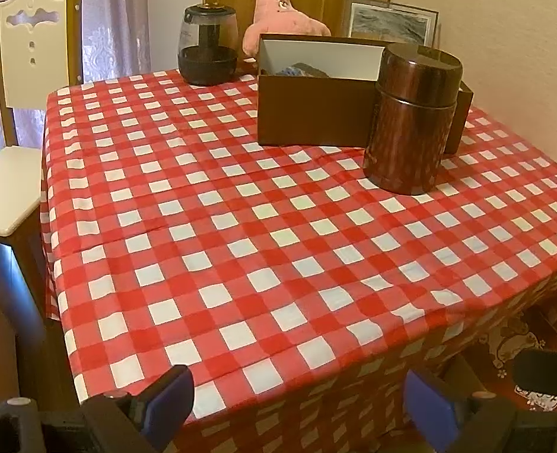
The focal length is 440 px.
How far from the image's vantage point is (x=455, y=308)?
1.468 feet

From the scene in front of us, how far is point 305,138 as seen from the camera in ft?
2.308

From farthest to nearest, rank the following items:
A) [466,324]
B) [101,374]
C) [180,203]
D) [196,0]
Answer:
[196,0], [180,203], [466,324], [101,374]

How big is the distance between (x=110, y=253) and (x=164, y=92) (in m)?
0.479

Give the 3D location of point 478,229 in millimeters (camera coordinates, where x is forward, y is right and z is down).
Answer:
(565, 274, 0)

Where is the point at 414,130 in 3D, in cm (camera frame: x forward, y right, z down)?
(55.4, 17.7, -12.8)

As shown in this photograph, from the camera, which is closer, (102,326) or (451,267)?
(102,326)

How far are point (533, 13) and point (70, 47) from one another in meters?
1.168

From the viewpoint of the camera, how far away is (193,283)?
462 millimetres

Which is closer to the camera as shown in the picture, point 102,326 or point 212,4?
point 102,326

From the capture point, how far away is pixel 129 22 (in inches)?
62.83

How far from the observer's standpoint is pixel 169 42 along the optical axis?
1.320m

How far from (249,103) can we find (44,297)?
0.898m

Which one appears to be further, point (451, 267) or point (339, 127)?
point (339, 127)

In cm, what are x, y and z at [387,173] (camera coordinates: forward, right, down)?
(60.9, 15.2, -7.6)

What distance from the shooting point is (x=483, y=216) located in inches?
23.17

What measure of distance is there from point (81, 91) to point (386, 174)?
2.169 feet

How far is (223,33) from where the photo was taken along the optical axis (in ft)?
2.783

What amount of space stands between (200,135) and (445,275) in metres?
0.447

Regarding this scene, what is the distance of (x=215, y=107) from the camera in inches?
32.03

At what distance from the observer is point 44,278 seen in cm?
120.4

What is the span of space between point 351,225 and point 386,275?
9.2 centimetres

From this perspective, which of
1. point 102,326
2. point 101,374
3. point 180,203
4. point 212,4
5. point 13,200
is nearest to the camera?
point 101,374
